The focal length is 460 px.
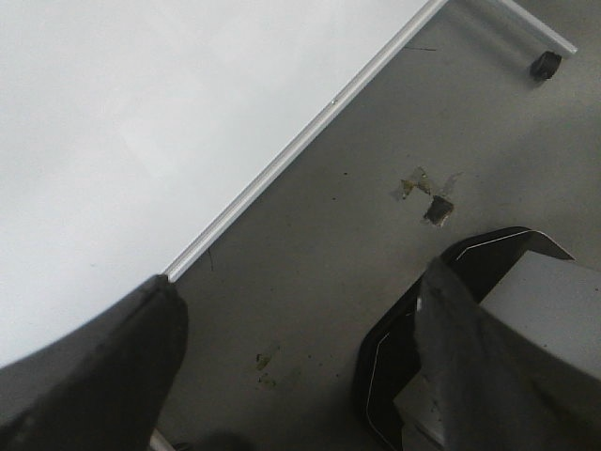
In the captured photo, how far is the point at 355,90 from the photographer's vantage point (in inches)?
17.17

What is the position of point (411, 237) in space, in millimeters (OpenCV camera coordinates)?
(251, 74, 1049)

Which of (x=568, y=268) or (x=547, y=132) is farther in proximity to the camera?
(x=547, y=132)

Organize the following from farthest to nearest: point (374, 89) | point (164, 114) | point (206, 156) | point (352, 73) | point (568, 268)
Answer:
point (374, 89) → point (568, 268) → point (352, 73) → point (206, 156) → point (164, 114)

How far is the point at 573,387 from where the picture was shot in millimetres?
70

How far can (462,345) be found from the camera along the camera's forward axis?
0.297 ft

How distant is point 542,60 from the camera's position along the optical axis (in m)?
1.08

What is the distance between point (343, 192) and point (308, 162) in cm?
11.0

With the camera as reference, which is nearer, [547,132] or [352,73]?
[352,73]

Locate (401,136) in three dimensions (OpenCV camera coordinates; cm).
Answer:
(23.7, -16.0, 109.0)

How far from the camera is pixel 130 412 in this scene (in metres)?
0.09

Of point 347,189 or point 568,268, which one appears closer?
point 568,268

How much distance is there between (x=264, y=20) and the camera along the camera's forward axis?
34.1cm

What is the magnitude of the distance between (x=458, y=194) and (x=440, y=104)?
22.1 cm

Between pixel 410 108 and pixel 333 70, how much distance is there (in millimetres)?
740

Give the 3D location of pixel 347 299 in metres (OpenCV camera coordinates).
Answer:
(0.104, 0.212, 1.033)

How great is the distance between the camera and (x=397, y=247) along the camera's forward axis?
3.433ft

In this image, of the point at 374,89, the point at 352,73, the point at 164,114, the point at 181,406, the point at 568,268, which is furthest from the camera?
the point at 374,89

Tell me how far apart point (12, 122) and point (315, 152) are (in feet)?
2.78

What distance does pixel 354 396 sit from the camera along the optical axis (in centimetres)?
97.2

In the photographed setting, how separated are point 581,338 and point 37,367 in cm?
66.7

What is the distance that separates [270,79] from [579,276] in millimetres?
571

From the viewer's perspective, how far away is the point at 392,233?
1053 mm
